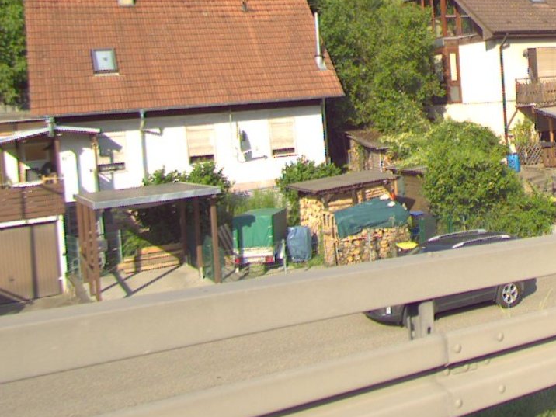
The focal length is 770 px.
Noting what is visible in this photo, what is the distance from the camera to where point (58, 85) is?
91.3ft

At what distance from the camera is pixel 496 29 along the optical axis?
100.0 feet

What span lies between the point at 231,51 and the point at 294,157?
4.58 metres

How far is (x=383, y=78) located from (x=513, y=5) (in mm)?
6995

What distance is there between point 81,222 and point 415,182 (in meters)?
10.5

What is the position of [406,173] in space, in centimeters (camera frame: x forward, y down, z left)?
(2694, -113, -446)

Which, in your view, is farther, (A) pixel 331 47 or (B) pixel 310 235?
(A) pixel 331 47

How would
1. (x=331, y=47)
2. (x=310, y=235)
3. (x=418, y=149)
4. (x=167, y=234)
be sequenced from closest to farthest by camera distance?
(x=310, y=235) → (x=167, y=234) → (x=418, y=149) → (x=331, y=47)

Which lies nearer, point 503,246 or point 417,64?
point 503,246

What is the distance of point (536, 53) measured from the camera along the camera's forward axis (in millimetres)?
31841

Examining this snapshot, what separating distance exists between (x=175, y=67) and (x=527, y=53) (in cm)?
1466

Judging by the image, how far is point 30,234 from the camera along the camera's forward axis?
25.8 metres

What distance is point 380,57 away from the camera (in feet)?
99.4

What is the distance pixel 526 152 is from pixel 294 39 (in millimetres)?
10705

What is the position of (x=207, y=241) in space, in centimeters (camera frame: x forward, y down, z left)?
(2331, 86, 189)

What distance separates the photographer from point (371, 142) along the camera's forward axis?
29214mm

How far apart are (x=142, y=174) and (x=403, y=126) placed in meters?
9.87

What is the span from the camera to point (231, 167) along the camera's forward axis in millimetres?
29490

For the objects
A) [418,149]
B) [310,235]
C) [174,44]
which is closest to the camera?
[310,235]

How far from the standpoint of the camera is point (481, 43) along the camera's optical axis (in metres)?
32.3

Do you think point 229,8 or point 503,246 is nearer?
point 503,246

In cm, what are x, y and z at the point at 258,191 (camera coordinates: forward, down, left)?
(2662, -57, 57)

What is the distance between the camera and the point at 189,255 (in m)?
25.6
